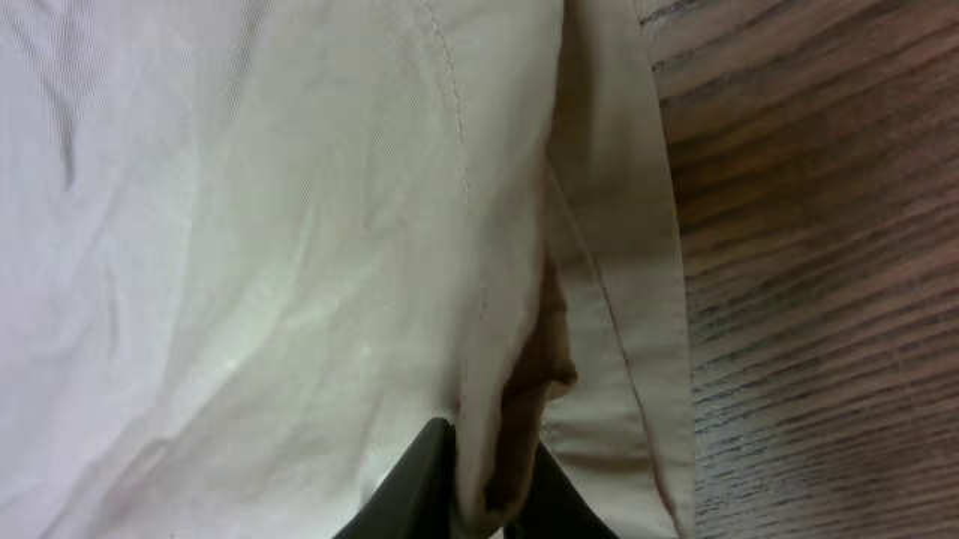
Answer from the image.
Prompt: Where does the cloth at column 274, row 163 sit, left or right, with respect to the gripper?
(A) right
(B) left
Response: B

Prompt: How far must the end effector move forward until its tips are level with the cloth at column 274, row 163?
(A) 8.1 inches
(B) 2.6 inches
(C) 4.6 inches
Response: B

